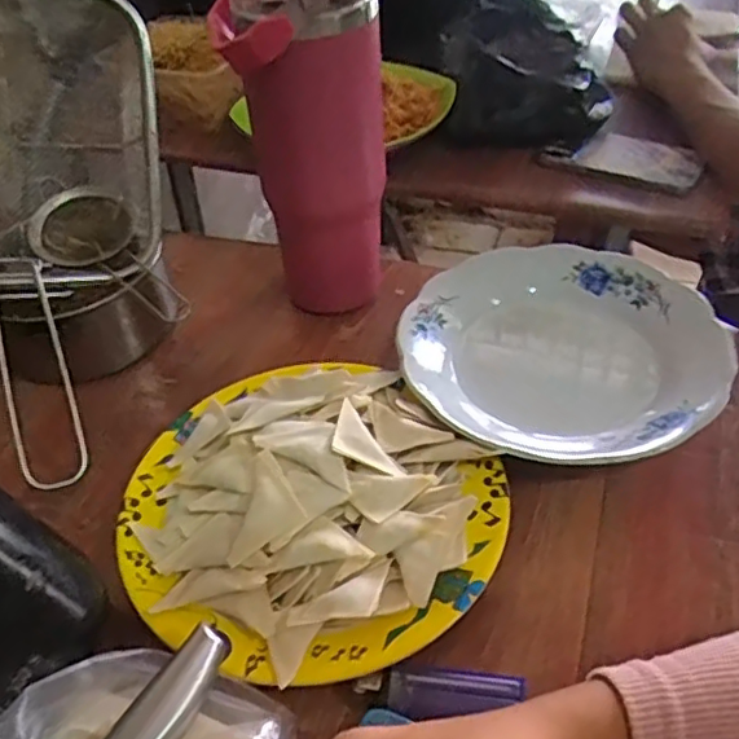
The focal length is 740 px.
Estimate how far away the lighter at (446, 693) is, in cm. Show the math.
Endpoints: (383, 693), (526, 693)
Actual size ≈ 6.7 cm
Size in the image = 526 − 383 = 143 px
Depth = focal length × actual size / size in the image = 740 × 6.7 / 143 = 34.7 cm
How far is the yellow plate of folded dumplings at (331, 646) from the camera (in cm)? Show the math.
Endpoints: (113, 531), (508, 531)
Actual size ≈ 22.2 cm
Size in the image = 508 − 113 = 395 px
Depth = focal length × actual size / size in the image = 740 × 22.2 / 395 = 41.6 cm
